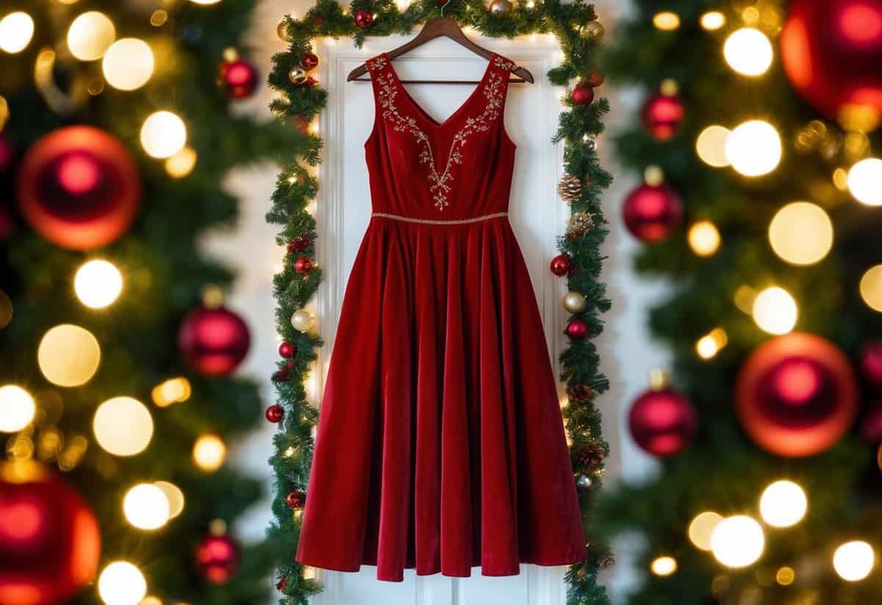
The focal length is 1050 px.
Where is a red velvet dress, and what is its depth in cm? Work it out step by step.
Position in the image: (441, 365)
Edge pixels: (384, 54), (445, 573)
Size in the image = sqrt((445 - 384)**2 + (573 - 54)**2) = 523 px
Physical size ~ 113.1 cm
Depth = focal length * physical size / size in the image = 1050 * 113.1 / 523 = 227.1 cm
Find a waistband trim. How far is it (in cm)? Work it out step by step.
Position in the image: (439, 221)
Edge pixels: (372, 215), (506, 215)
Size in the image = 506 - 372 = 134 px
Physical size ~ 30.1 cm
Depth = focal length * physical size / size in the image = 1050 * 30.1 / 134 = 235.9 cm
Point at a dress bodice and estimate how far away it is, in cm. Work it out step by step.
Position in the image: (439, 150)
Edge pixels: (367, 141), (513, 159)
Size in the image = sqrt((513 - 367)**2 + (159 - 141)**2) = 147 px
Physical size ~ 33.2 cm
Depth = focal length * physical size / size in the image = 1050 * 33.2 / 147 = 237.1 cm
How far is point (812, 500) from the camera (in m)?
1.398
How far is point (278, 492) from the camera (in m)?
2.394
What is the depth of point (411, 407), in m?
2.275
